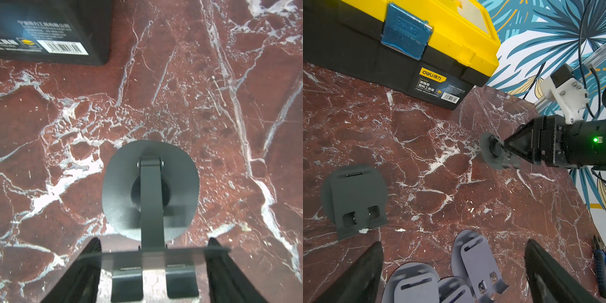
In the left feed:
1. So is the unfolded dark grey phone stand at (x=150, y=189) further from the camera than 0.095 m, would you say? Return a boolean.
True
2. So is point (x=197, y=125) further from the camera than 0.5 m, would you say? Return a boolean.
False
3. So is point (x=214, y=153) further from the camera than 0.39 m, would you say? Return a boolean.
False
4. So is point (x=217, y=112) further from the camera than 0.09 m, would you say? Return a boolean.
True
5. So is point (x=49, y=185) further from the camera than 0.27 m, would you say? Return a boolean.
False
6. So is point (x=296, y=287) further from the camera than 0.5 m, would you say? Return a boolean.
False
